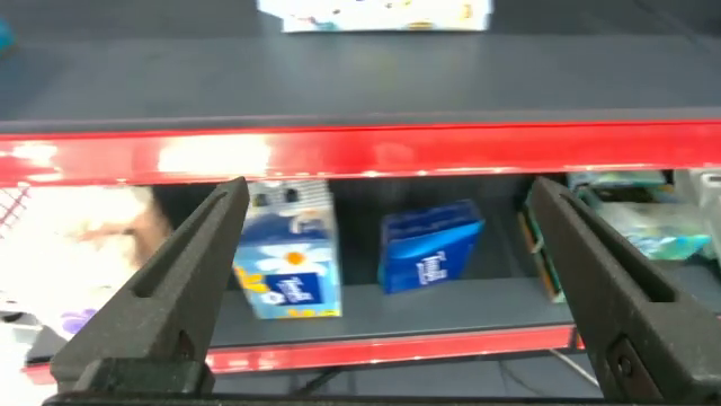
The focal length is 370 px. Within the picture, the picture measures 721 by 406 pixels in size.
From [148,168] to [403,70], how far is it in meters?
0.22

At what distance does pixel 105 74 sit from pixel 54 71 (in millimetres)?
49

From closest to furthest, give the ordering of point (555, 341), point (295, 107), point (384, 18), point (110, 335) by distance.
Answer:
point (110, 335)
point (295, 107)
point (384, 18)
point (555, 341)

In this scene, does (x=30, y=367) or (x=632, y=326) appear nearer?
(x=632, y=326)

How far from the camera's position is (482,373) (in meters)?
0.92

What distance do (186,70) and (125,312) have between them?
1.035 ft

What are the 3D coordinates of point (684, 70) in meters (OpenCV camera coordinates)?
(0.292, -0.120, 0.337)

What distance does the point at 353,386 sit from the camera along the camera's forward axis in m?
0.91

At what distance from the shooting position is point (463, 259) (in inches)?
24.36

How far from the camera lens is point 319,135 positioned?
27.7 centimetres

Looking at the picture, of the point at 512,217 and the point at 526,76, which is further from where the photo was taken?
the point at 512,217

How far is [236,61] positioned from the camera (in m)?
0.34

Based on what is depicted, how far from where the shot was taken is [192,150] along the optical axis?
0.28 m

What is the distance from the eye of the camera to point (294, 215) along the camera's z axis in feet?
1.60

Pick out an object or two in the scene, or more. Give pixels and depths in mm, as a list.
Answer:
- blue pack (428, 254): 575 mm
- teal box (631, 226): 484 mm
- blue-and-yellow tissue box (286, 265): 498 mm

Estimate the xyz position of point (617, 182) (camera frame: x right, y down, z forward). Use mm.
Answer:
(376, -32, 545)

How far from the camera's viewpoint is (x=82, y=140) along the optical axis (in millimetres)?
270

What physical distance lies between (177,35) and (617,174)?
2.013 ft
